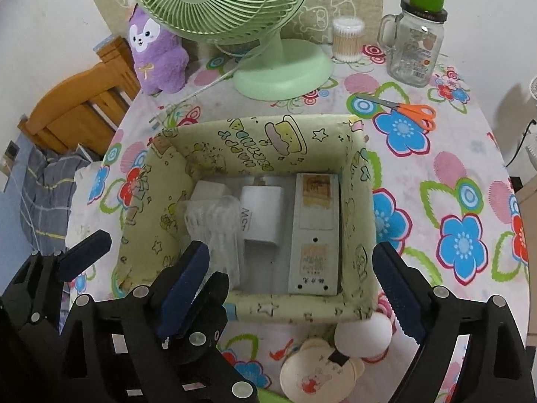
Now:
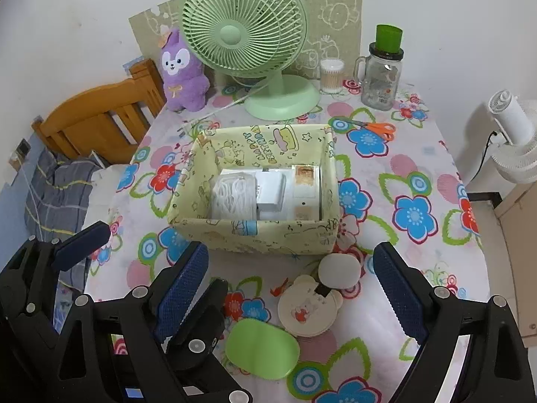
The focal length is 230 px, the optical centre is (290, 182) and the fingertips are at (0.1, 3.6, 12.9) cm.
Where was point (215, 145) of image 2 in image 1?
[182, 149]
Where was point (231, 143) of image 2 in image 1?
[203, 146]
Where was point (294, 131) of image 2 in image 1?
[298, 126]
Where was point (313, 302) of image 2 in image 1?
[326, 372]
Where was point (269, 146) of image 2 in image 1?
[260, 149]
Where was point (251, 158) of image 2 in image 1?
[236, 164]
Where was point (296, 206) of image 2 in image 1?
[304, 245]
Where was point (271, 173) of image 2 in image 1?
[265, 190]
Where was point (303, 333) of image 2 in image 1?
out of view
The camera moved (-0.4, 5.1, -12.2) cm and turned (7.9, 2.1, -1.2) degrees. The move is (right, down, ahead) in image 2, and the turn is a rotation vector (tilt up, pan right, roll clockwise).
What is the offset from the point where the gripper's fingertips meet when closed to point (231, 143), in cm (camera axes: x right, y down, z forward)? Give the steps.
In image 1: (203, 146)
Lens distortion: small
Without the rotation = (203, 146) rotated by (-7.9, -2.1, 1.2) degrees = (195, 176)
Parallax in x = 195 − 231 = -36 px
Pixels from centre = 195 − 290 = -95 px
Depth = (focal length × move right − pixels from centre × move ahead) / parallax = (230 × (-0.4) − (-95) × (-12.2)) / (-36) = (-92 − 1159) / (-36) = -1251 / (-36) = 34.8 cm
Right of the camera ≈ -9.2 cm
Down from the camera ≈ -6.0 cm
From the fingertips = (right, down, depth) − fingertips = (-9.2, -6.0, 34.8) − (0.1, 3.6, 12.9) = (-9.3, -9.6, 21.9) cm
Would the fingertips close on that exact spot? no
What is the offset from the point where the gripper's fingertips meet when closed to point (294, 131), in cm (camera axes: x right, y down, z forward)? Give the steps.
In image 1: (298, 126)
Lens distortion: small
Without the rotation = (298, 126) rotated by (-7.9, -2.1, 1.2) degrees = (290, 159)
Parallax in y = 159 − 131 = 28 px
Pixels from centre = 159 − 182 = -23 px
Depth = (focal length × move down − pixels from centre × move ahead) / parallax = (230 × 5.1 − (-23) × (-12.2)) / 28 = (1173 − 280.6) / 28 = 892.4 / 28 = 31.9 cm
Right of the camera = (x − centre x) × depth / focal length = (294 − 290) × 31.9 / 230 = 0.6 cm
Down from the camera = (y − centre y) × depth / focal length = (131 − 182) × 31.9 / 230 = -7.1 cm
From the fingertips = (right, down, depth) − fingertips = (0.6, -7.1, 31.9) − (0.1, 3.6, 12.9) = (0.5, -10.7, 19.0) cm
Would the fingertips close on that exact spot? no
